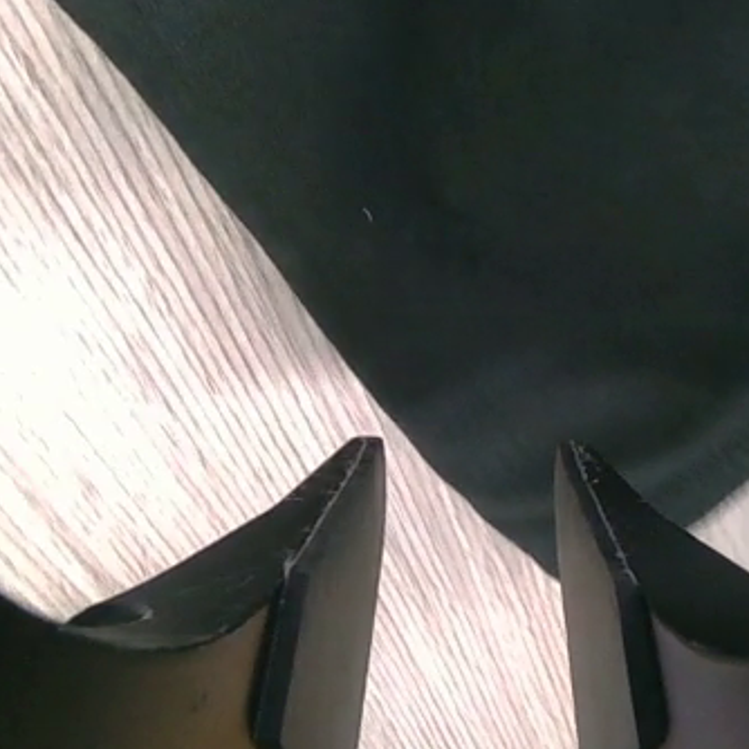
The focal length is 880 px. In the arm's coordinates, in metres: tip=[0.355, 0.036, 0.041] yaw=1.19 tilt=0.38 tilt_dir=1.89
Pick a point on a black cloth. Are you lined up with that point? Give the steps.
Black cloth: at (631, 126)
Going straight down, the gripper lands at: (450, 415)
Offset right in the picture ≈ 0.030 m
Offset up in the picture ≈ 0.052 m
Picture right, in the arm's axes = (cos(yaw), sin(yaw)) = (cos(1.19), sin(1.19)) = (0.372, 0.928)
Picture up, in the arm's axes = (-sin(yaw), cos(yaw)) = (-0.928, 0.372)
Move = offset right · picture right + offset up · picture up = 0.030 · (0.372, 0.928) + 0.052 · (-0.928, 0.372) = (-0.037, 0.047) m
Goal = tip + move = (0.355, 0.036) + (-0.037, 0.047) = (0.318, 0.083) m
Distance to move = √((-0.037)² + 0.047²) = 0.060 m
Lined up (within 0.02 m)? 0.060 ≥ 0.02, so no
